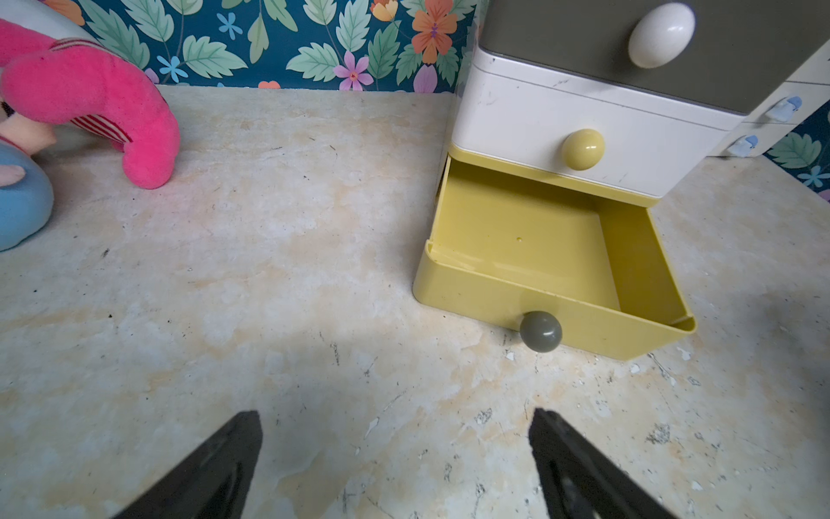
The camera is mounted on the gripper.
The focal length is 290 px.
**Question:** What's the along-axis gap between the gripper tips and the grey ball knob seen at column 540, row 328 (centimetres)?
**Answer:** 10.4cm

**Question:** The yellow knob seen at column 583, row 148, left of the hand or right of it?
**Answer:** right

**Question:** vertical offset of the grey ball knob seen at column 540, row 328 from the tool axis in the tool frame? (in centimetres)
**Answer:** down 4.8cm

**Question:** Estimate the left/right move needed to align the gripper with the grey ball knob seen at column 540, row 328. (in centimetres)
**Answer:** right 10.1cm

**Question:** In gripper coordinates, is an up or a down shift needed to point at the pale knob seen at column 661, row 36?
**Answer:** up

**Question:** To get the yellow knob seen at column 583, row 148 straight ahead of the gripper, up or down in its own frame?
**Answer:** up

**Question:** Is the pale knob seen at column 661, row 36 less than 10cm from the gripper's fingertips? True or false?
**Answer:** false

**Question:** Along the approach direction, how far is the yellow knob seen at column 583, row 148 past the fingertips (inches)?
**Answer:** 6.6in

